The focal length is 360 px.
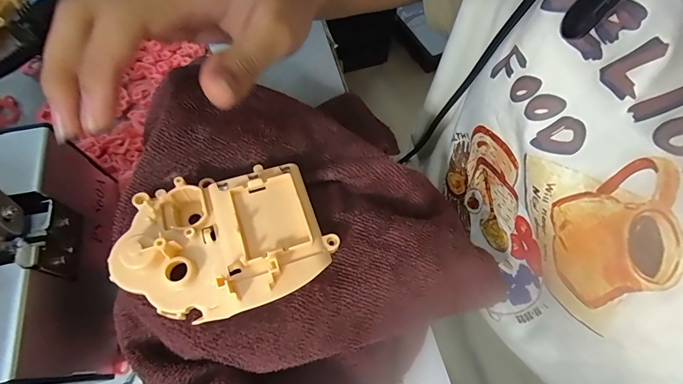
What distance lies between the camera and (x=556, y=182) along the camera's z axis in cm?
19.2

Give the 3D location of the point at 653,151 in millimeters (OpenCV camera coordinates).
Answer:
(140, -18, 162)

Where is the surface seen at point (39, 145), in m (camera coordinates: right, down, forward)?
(-0.157, -0.024, 0.188)

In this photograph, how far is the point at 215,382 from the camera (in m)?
0.161

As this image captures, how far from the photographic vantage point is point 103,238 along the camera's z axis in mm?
215

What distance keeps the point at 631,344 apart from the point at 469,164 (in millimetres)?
147

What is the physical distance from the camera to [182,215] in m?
0.192

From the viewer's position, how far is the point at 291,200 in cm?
18.3

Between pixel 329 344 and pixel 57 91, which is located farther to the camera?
pixel 329 344

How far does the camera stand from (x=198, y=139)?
19.9 centimetres

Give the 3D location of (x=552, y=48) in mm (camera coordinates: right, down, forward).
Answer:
(111, -76, 190)

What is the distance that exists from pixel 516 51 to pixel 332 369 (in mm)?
202

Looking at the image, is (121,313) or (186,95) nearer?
(121,313)

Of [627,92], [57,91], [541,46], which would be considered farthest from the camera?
[541,46]

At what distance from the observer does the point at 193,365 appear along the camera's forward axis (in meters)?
0.169

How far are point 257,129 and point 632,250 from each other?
198mm

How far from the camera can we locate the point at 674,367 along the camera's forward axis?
0.161 m

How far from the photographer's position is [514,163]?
220 mm

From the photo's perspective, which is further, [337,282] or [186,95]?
[186,95]

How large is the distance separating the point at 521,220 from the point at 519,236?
0.015 m

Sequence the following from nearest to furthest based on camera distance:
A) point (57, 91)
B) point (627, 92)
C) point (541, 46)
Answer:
point (57, 91), point (627, 92), point (541, 46)

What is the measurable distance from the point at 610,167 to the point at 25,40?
0.400m

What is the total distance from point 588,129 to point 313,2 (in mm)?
163
